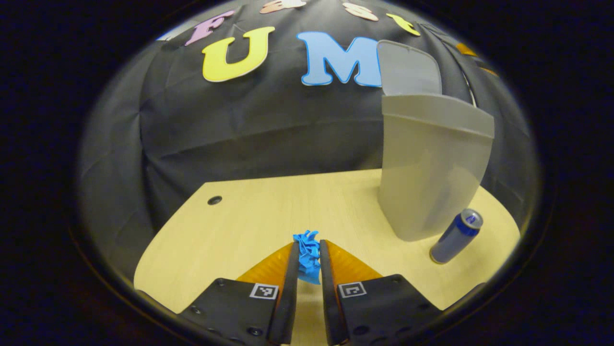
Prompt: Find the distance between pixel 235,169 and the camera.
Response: approximately 621 mm

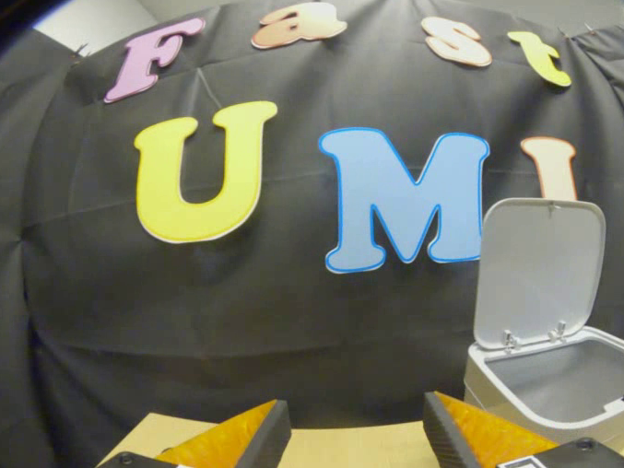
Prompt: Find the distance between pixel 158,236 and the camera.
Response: approximately 592 mm

